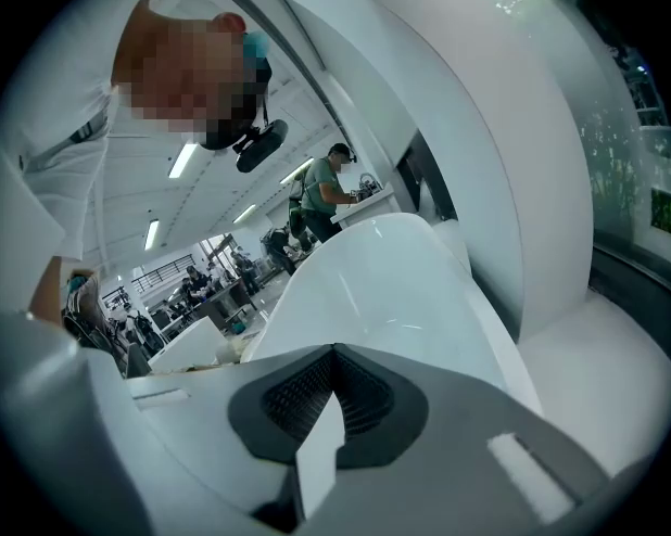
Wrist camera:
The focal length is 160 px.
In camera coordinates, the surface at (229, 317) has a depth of 107.7 inches.
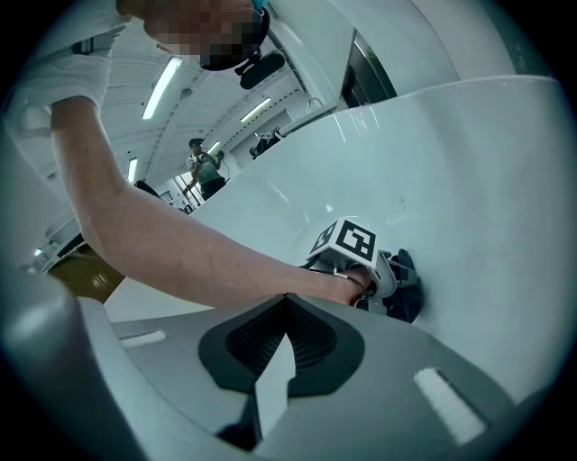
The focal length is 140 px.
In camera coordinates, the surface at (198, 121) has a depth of 110.2 inches.
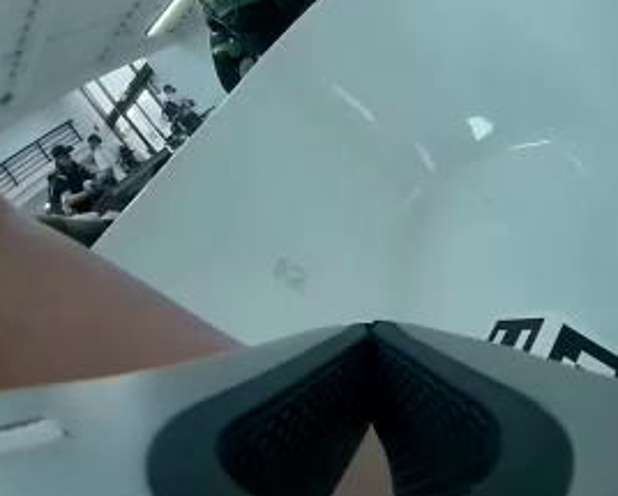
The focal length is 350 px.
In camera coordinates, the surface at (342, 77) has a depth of 30.3 inches.
